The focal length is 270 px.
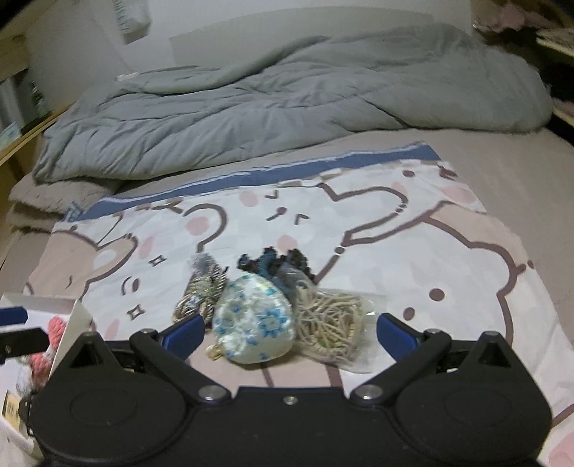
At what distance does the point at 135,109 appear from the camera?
2.192 feet

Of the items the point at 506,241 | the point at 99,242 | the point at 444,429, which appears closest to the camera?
the point at 444,429

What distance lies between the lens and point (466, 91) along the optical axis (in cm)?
56.9

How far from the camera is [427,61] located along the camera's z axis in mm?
654

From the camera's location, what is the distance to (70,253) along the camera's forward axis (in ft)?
1.539

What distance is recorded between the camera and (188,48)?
2.670 ft

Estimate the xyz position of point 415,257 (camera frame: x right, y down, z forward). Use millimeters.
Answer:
(161, 6, 323)

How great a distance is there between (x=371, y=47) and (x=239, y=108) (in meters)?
0.512

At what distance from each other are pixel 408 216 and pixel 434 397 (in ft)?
1.198

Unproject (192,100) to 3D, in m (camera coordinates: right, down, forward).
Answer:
(-0.307, -0.475, 0.704)

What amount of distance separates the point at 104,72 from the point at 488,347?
57.50 inches

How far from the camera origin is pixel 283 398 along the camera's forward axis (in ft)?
0.181

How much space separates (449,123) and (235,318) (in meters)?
0.718

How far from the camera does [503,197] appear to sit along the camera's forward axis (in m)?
0.378

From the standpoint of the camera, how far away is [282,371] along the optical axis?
0.844ft

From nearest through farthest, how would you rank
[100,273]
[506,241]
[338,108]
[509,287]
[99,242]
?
[509,287]
[506,241]
[100,273]
[99,242]
[338,108]

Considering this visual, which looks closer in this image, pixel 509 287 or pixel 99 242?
pixel 509 287

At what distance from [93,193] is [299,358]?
0.733 meters

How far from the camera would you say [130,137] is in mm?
594

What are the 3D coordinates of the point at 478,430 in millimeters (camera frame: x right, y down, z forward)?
(39, 37, 36)

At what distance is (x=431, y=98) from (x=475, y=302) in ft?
1.923

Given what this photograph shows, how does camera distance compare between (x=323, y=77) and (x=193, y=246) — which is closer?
(x=193, y=246)

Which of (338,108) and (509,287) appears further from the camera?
(338,108)
